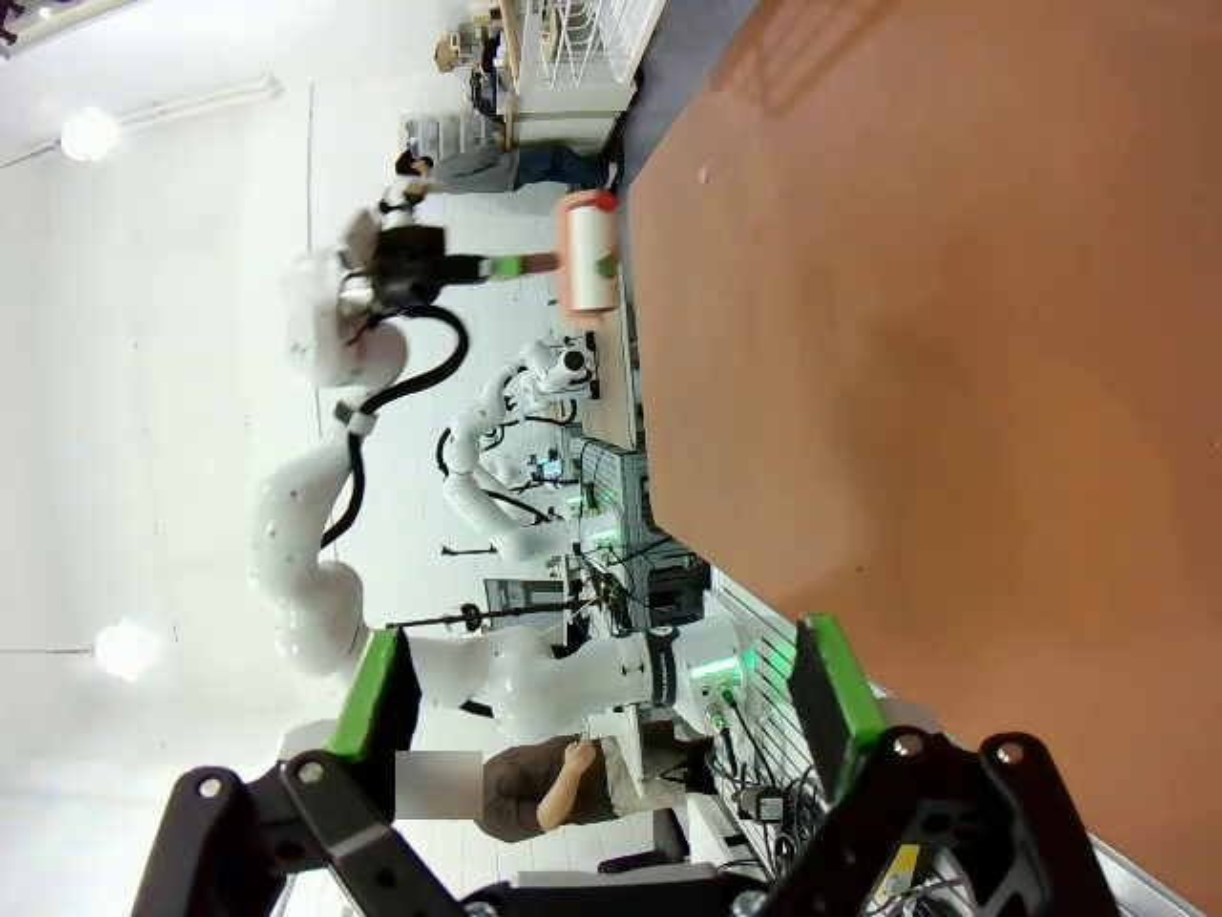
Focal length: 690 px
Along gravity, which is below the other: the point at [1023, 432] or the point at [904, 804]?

point at [1023, 432]

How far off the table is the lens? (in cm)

27.0

